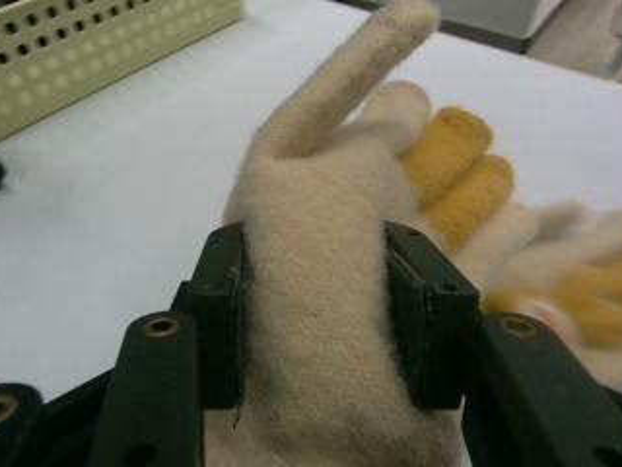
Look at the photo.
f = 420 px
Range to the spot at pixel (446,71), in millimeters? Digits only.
354

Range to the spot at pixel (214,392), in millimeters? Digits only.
75

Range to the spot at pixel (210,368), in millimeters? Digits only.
74

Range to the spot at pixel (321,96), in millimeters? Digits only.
104

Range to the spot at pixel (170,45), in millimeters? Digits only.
368

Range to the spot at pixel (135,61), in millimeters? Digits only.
350

